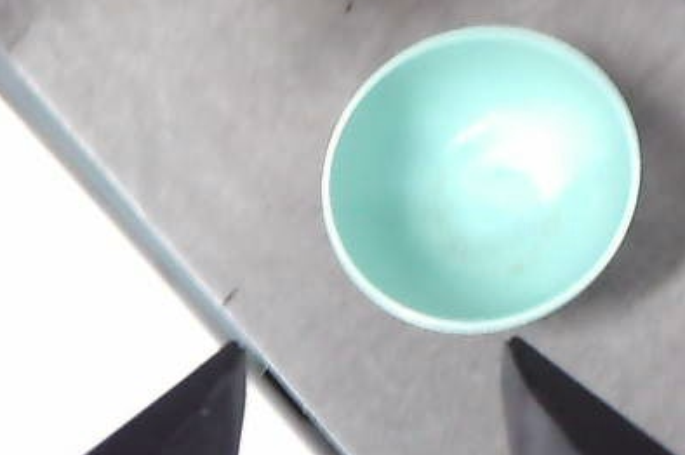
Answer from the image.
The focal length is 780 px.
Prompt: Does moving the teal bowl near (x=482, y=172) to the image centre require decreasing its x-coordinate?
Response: yes

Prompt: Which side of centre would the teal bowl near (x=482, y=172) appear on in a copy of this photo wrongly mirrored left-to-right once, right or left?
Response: left

